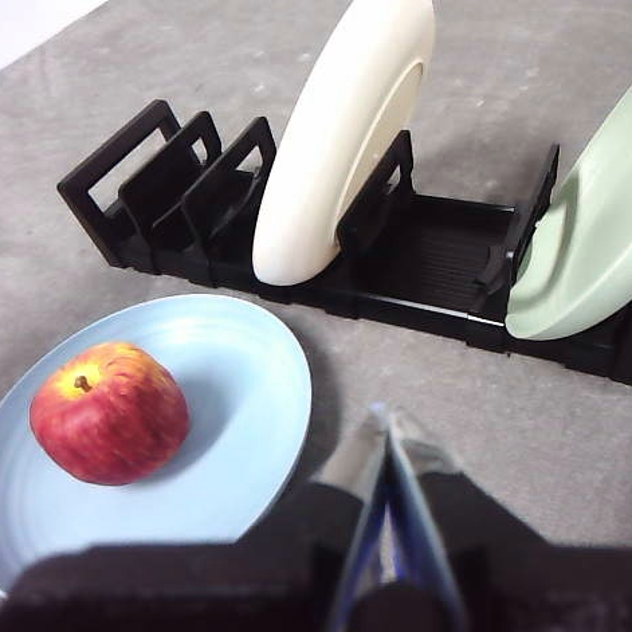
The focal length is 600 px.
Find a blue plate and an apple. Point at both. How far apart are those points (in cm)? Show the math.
Blue plate: at (236, 361), depth ≈ 39.0 cm
Apple: at (108, 415), depth ≈ 29.9 cm
Offset in the image plane ≈ 4.4 cm
Depth offset = 39.0 - 29.9 = 9.1 cm
Total distance = sqrt(offset in the image plane^2 + depth offset^2) = sqrt(4.4^2 + 9.1^2) = 10.1 cm
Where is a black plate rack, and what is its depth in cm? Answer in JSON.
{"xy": [427, 263], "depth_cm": 42.0}
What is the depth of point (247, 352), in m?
0.391
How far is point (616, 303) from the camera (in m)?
0.249
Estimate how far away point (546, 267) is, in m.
0.383
